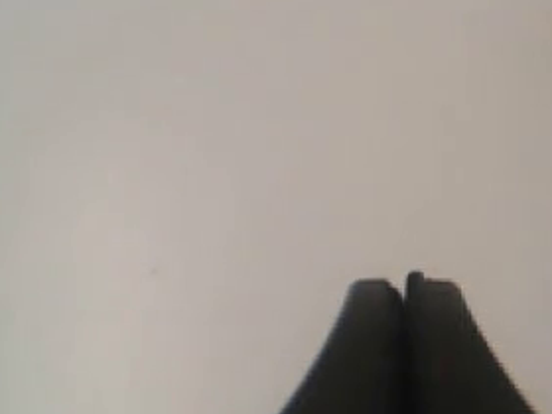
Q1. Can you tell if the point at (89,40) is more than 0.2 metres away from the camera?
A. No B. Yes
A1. B. Yes

